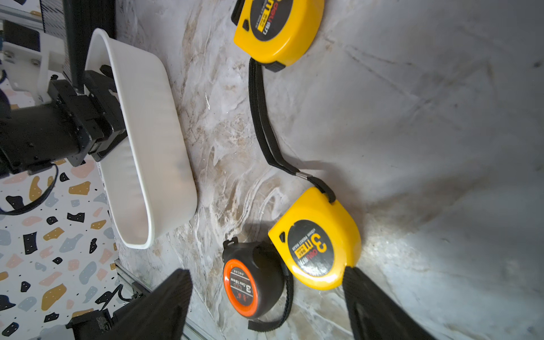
Q1. Which is further into the scene, pixel [180, 85] or pixel [75, 43]?
A1. pixel [75, 43]

Q2. From where this photo was taken, how far away is pixel [110, 155] (centimeters)?
A2. 30.5

Q3. How far is pixel [404, 19] from me, looking through this camera (centimeters)?
A3. 9.9

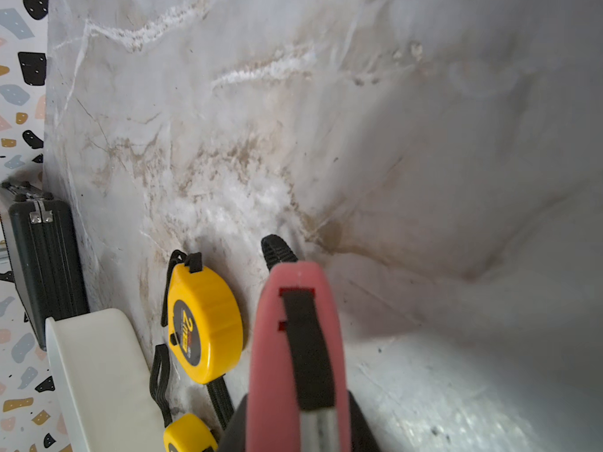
Q4. Which is further into the scene, pixel [51, 201] or pixel [379, 13]?
A4. pixel [51, 201]

Q5. From where this photo was taken, how far away is pixel [140, 10] (centimeters)?
A5. 19.2

Q6. How far is pixel [472, 252] from me, looking through this camera (centimeters)?
A6. 8.5

